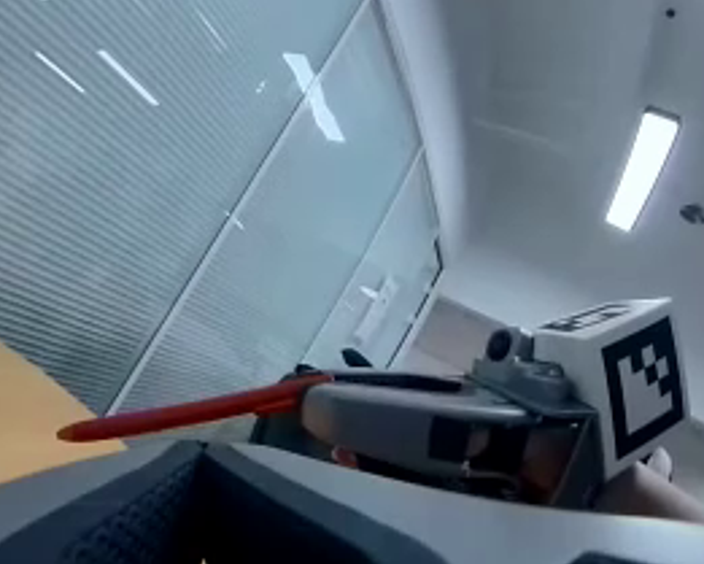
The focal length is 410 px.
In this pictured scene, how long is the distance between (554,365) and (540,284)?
13.957 ft

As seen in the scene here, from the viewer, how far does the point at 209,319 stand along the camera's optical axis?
4.594ft

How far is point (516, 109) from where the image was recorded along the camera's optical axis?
329.4cm

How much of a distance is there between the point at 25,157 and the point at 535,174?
4.094 meters

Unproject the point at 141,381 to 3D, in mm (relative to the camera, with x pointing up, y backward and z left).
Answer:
(-354, -1225, 681)

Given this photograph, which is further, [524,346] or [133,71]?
[133,71]

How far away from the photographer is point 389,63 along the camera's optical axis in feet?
5.859

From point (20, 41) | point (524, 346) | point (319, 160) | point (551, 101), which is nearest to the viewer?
point (524, 346)

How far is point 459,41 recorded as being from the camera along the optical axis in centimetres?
241.4

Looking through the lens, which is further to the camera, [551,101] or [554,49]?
[551,101]

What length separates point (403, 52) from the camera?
1.804m

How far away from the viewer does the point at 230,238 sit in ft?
4.333

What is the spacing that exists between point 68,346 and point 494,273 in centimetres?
391.0

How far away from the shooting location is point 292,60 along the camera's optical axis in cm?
124.3

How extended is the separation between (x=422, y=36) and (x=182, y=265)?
1.683 meters

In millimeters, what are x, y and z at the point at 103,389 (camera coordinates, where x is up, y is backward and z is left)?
(-361, -1096, 749)

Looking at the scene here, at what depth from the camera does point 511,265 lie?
417.9 cm

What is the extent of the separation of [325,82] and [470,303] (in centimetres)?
312.5

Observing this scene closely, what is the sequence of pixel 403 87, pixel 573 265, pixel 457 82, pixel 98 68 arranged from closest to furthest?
pixel 98 68 → pixel 403 87 → pixel 457 82 → pixel 573 265

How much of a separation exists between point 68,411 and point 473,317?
4.057 metres

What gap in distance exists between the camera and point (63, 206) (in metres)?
0.763

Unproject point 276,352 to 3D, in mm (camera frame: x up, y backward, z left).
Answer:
(-340, -1933, 347)

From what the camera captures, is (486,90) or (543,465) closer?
(543,465)
